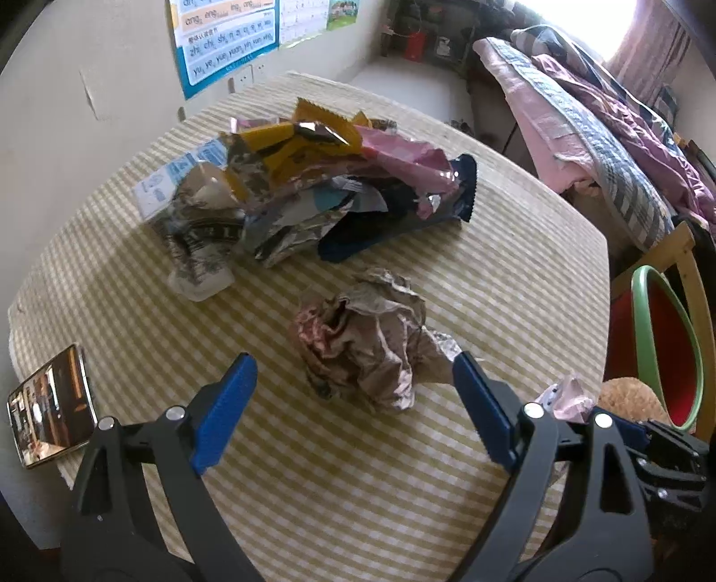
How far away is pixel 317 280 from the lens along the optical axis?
17.9 centimetres

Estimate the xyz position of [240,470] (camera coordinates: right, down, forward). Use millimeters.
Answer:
(-65, 106, 118)

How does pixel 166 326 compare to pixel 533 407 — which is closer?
pixel 533 407

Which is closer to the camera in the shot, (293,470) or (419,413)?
(293,470)

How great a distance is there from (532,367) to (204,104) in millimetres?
715

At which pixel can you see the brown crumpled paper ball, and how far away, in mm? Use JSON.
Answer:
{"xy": [367, 340], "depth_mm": 113}

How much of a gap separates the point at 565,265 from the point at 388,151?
0.703 feet

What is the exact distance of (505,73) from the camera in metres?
0.710

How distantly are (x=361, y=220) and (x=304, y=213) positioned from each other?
4.3cm

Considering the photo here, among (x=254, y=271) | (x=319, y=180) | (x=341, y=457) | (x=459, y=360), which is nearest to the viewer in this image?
(x=459, y=360)

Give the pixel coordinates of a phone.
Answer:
(51, 408)

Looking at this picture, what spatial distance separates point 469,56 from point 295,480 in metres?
2.485

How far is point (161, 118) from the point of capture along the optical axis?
35.8 cm

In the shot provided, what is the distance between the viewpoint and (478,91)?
4.208 ft

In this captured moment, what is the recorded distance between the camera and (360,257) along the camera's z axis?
0.624ft

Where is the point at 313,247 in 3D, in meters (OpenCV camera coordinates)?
(-0.030, -0.024, 0.189)

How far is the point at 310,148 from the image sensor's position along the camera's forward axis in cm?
12.7

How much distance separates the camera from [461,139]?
11.32 inches

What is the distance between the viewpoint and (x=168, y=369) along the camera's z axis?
13.7 centimetres
